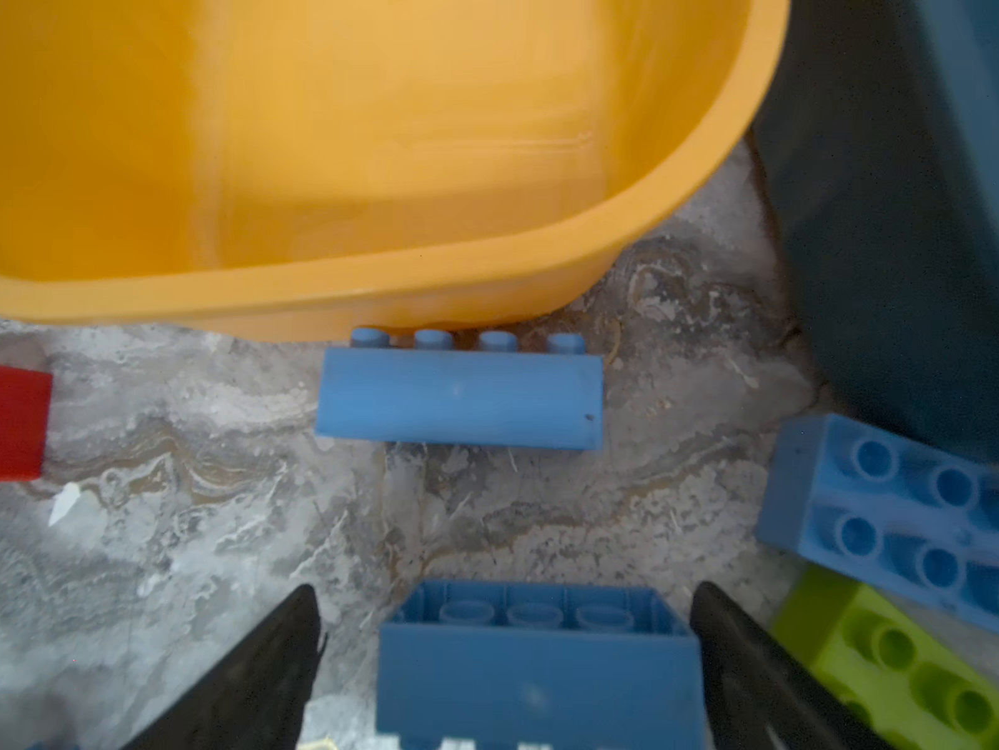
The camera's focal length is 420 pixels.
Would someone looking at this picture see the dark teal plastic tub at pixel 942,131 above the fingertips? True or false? True.
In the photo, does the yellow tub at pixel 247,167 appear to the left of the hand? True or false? True
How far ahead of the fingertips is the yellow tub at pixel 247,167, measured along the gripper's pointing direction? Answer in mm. The yellow tub at pixel 247,167 is 89mm ahead.
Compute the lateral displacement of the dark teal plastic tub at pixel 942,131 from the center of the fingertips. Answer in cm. Something like 6.4cm right.
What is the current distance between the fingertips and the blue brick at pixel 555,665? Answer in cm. My estimate: 1.8cm.
